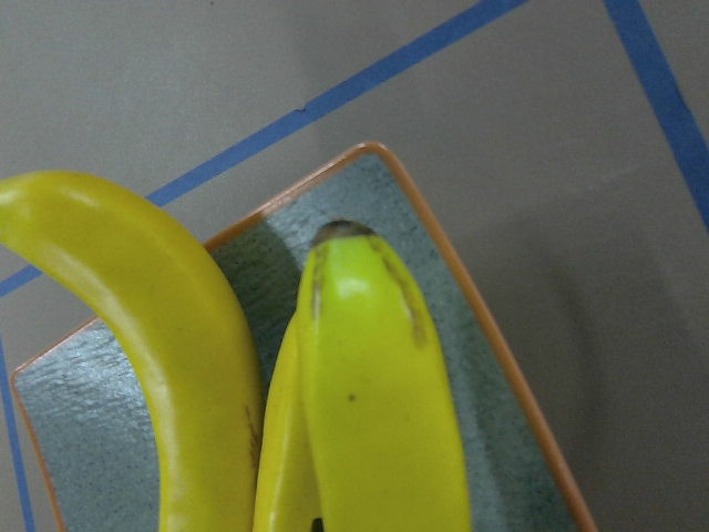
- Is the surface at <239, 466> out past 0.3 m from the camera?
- no
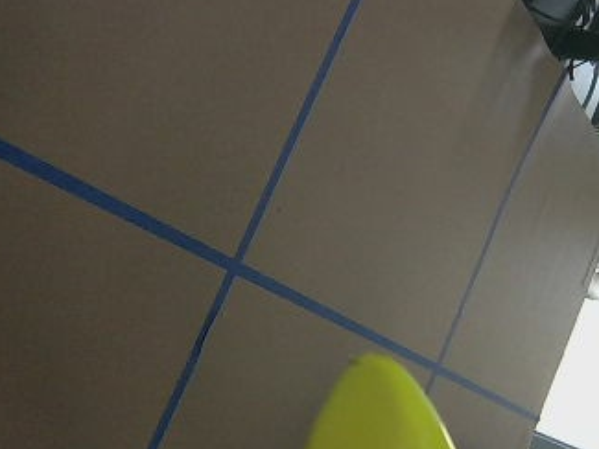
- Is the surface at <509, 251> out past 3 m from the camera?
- no
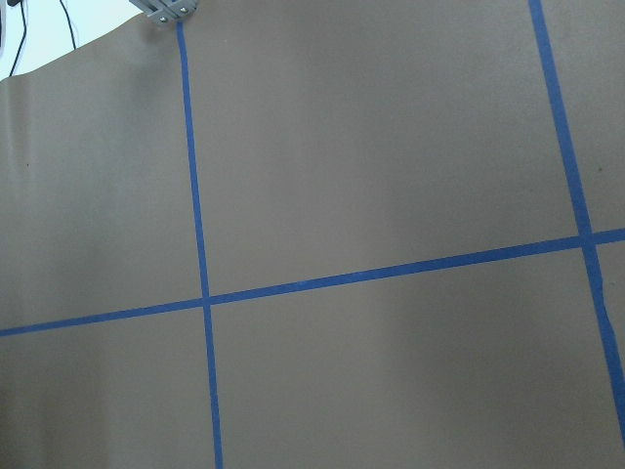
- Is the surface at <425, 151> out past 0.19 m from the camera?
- yes
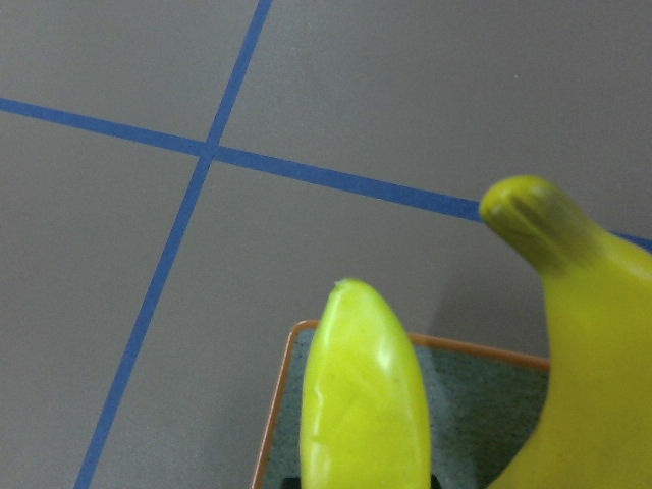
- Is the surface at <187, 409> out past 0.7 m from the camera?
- no
